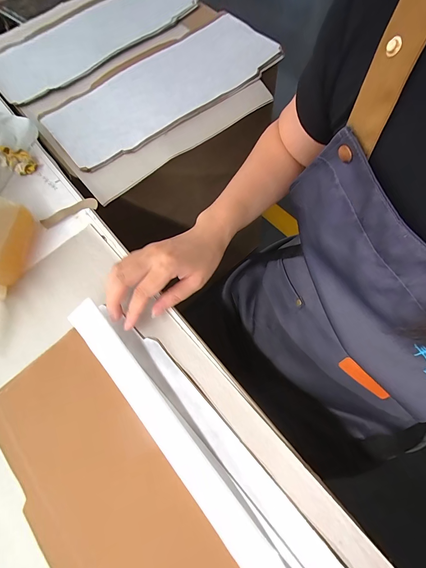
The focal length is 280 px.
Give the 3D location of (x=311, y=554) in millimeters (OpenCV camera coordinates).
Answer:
(86, 236, 239)

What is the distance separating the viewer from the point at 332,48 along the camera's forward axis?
0.736 feet

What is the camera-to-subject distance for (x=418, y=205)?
0.686 feet

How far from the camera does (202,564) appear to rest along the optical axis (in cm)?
27.4

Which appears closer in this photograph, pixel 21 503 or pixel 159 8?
pixel 21 503

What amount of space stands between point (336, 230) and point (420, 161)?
8.2cm

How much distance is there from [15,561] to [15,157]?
46.5cm

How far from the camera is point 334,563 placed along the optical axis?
0.766ft

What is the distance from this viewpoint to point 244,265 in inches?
20.23

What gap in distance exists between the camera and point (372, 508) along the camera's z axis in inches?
15.67

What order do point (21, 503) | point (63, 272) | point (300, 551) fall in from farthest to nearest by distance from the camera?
point (63, 272) > point (21, 503) > point (300, 551)

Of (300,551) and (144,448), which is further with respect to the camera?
(144,448)

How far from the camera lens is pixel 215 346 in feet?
1.61

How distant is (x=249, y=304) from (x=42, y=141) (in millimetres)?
431

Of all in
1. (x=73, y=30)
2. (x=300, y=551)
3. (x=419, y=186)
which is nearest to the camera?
(x=419, y=186)

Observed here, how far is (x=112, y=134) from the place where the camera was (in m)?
0.47

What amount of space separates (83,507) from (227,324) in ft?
1.01

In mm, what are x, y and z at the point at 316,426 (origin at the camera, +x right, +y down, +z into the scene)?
(164, 225, 436)

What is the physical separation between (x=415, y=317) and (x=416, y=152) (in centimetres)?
12.8

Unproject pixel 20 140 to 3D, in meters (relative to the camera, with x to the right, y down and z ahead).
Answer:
(-0.286, -0.214, 0.442)

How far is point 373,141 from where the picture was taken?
0.704 ft

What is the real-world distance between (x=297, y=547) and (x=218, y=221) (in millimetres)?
337

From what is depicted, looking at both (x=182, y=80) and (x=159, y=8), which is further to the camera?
(x=159, y=8)
